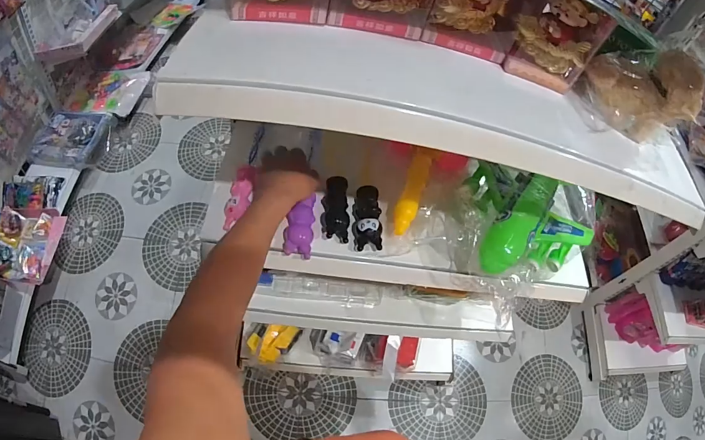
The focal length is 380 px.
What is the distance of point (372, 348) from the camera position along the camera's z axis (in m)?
1.077

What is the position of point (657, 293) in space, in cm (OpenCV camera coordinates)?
(114.5, 24.0, 108.0)

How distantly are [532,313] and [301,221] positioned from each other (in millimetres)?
1291

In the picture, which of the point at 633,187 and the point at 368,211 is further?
the point at 368,211

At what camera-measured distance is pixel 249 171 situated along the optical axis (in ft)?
1.889

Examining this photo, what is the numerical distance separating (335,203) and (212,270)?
0.255 metres

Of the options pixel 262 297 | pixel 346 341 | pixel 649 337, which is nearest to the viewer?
pixel 262 297

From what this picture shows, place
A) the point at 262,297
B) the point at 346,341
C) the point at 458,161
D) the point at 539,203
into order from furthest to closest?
the point at 346,341 > the point at 262,297 > the point at 458,161 > the point at 539,203

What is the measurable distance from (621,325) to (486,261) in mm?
1314

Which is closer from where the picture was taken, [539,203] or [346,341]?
[539,203]

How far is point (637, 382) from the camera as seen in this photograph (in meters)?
1.329

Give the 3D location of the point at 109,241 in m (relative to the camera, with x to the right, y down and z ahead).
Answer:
(-0.990, 0.057, 1.327)

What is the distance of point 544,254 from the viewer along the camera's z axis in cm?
57.5

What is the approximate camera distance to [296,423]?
3.643ft

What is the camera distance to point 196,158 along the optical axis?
158.6cm

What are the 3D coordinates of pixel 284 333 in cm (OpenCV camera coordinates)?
(-19.7, 31.9, 104.1)

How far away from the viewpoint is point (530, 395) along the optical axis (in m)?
1.276

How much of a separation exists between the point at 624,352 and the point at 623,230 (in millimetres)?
624

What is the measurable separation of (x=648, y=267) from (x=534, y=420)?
0.770m

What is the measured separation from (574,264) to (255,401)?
1037mm

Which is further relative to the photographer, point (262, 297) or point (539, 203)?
point (262, 297)

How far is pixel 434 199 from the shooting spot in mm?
634

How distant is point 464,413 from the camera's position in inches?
47.47
